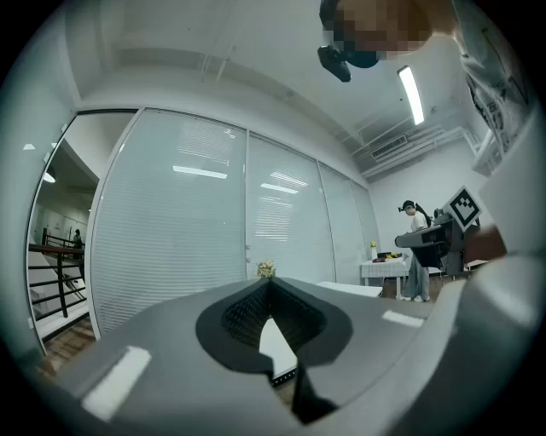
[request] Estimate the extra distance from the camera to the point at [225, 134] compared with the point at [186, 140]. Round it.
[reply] Approximately 0.2 m.
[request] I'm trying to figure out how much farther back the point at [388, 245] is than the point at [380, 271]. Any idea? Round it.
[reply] Approximately 0.9 m.
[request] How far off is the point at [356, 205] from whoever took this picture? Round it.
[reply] Approximately 2.2 m.
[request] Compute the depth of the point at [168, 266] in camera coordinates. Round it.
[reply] Approximately 0.6 m.
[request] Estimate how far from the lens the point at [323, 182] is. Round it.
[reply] Approximately 1.7 m.
